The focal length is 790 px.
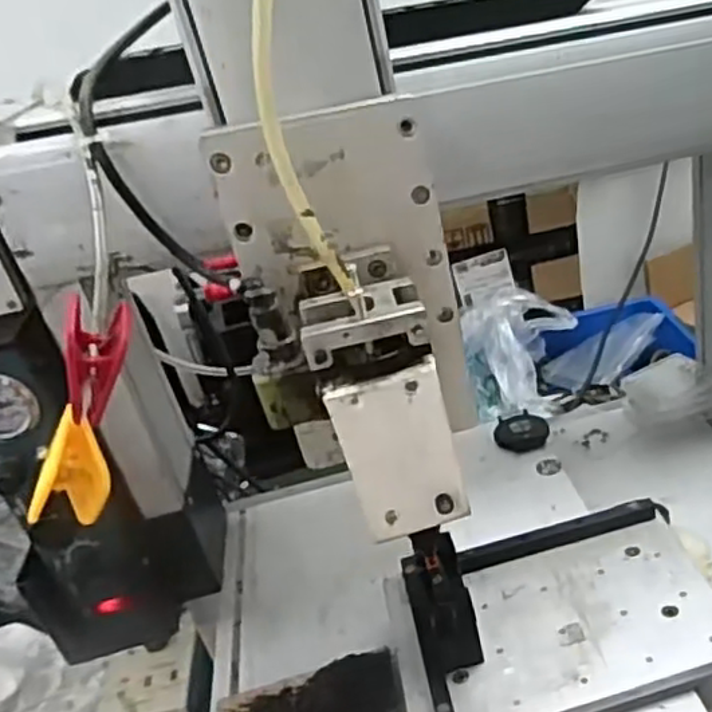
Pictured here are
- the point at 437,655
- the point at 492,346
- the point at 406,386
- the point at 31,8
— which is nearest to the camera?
the point at 406,386

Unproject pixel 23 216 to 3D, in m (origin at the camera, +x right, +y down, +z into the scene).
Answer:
(-0.179, -0.075, 0.508)

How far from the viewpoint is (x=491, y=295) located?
41.35 inches

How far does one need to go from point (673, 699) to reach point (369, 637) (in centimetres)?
21.8

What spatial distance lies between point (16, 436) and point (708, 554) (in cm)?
47.2

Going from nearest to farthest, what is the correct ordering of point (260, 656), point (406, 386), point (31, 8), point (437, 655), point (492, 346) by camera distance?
point (406, 386) < point (437, 655) < point (260, 656) < point (492, 346) < point (31, 8)

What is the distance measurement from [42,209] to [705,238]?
48.2 cm

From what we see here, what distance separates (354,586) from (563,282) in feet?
1.955

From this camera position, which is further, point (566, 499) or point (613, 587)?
point (566, 499)

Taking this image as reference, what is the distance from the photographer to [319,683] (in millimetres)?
495

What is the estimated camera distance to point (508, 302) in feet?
3.368

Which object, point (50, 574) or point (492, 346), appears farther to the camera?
point (492, 346)

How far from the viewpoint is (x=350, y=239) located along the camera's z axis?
0.441 m

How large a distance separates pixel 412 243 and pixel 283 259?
0.227 feet

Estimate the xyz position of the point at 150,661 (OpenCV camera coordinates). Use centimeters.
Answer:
(-17.7, 28.1, 74.7)

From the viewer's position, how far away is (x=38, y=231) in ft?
1.678

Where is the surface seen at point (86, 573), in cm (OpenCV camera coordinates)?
(-18.3, 15.8, 60.2)

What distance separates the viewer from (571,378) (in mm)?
1014

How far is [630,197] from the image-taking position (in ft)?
3.970

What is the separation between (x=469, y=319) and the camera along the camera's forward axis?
1.014 m

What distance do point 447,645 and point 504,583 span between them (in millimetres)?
76

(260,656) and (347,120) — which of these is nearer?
(347,120)

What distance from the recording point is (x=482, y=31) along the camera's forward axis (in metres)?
0.536
